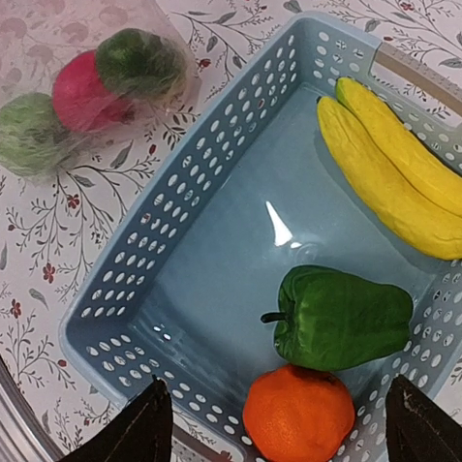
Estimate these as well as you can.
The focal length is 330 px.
Question: Estimate the left/right move needed to align the gripper with the round green ball @ column 27, row 135.
Answer: 0.215 m to the left

Question: How deep is the round green ball @ column 27, row 135 relative to the fingertips, in the gripper's pointing direction?
Answer: Approximately 0.176 m

Question: Should the arm shift up or down, in the image from its camera, to be aimed at the round green ball @ column 27, row 135?
Answer: Up

